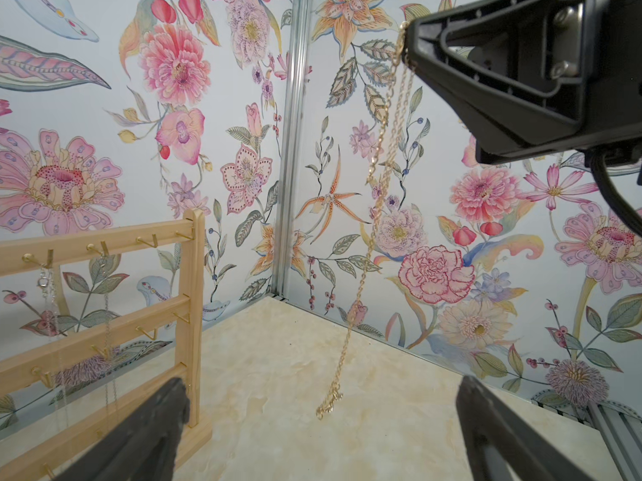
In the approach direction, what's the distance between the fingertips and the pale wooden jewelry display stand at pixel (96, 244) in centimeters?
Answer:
15.8 centimetres
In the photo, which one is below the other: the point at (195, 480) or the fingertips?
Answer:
the point at (195, 480)
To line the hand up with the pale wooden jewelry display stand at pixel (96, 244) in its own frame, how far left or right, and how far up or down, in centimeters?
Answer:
left by 20.2 centimetres / down by 3.3 centimetres
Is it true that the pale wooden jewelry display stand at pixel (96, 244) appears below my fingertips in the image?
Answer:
no
